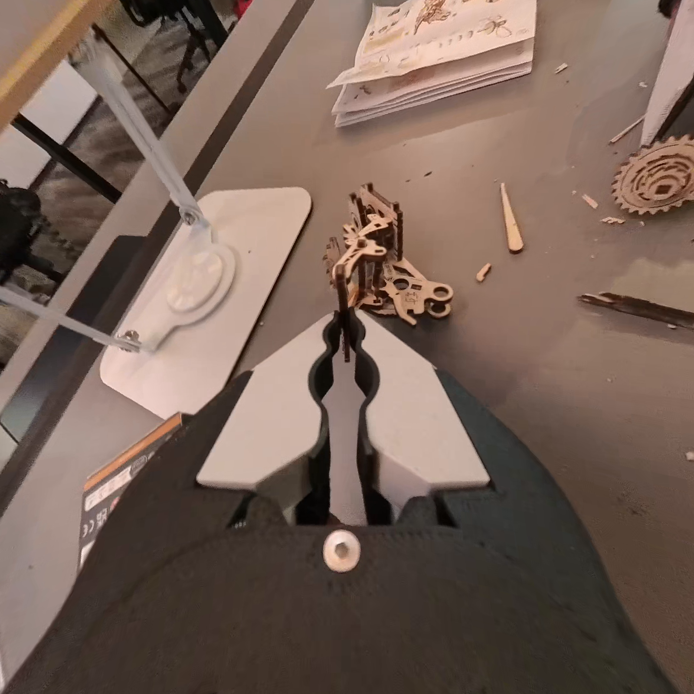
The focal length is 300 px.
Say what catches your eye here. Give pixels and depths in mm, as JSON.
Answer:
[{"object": "instruction booklet", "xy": [439, 53], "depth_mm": 242}, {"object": "part-built wooden model", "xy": [373, 249], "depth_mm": 138}]

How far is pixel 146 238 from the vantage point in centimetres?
36.0

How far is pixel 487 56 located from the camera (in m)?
0.23

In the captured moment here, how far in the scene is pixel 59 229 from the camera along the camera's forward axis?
2462mm

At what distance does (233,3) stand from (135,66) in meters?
2.40

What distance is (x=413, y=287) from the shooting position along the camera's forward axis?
17.3cm

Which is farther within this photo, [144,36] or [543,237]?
[144,36]

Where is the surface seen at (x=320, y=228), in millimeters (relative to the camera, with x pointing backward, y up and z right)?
(-248, 98, -21)

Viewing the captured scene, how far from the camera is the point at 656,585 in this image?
10.9cm

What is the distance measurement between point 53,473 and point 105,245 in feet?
0.95

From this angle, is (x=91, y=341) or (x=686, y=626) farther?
(x=91, y=341)

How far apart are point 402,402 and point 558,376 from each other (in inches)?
4.15

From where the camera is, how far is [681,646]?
102 mm

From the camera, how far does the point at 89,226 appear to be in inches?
88.42

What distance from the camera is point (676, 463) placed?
118 millimetres

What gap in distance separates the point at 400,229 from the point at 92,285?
40.0cm

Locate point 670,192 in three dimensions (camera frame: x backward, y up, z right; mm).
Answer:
(-134, 69, 145)

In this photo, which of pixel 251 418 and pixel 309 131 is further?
pixel 309 131
